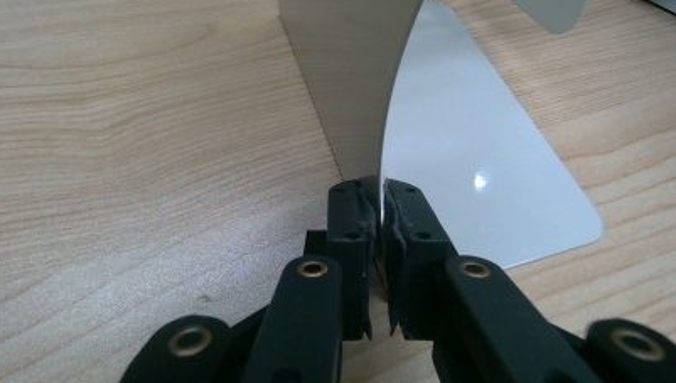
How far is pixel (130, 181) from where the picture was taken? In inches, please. 4.5 inches.
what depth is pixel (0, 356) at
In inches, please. 3.4 inches.
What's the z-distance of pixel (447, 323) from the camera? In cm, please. 6.9 centimetres.
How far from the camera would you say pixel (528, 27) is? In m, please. 0.188 metres.
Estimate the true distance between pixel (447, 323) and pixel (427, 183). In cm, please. 5.4 centimetres.
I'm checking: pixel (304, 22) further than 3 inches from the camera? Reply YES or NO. YES.
